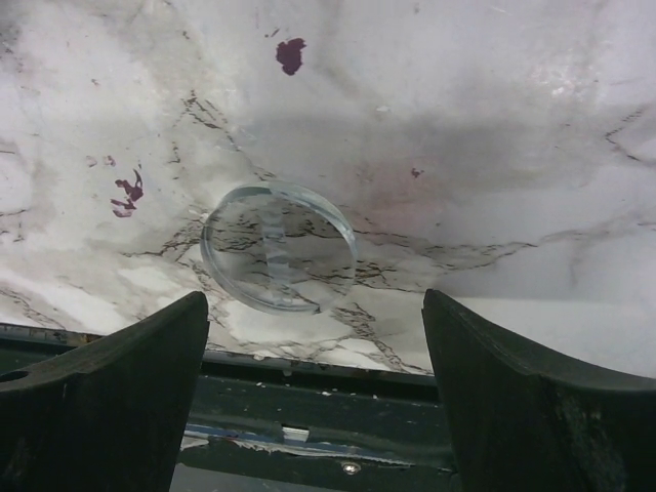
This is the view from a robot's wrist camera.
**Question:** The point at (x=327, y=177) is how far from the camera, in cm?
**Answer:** 13.0 centimetres

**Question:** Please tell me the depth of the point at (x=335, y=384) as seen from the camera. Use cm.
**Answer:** 21.3 centimetres

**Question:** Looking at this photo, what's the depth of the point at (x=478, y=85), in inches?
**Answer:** 4.2 inches

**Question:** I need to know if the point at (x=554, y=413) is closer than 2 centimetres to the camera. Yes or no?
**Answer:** no

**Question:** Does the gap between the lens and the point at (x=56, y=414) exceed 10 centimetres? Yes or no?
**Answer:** no

